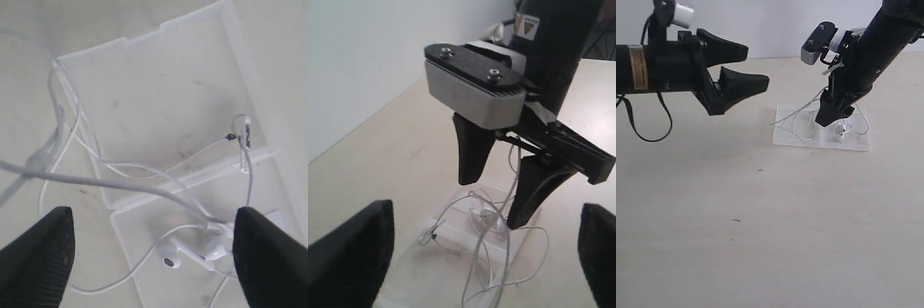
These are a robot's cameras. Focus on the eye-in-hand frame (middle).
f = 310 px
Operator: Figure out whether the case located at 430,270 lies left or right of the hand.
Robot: That's left.
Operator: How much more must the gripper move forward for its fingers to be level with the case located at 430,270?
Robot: 155 millimetres forward.
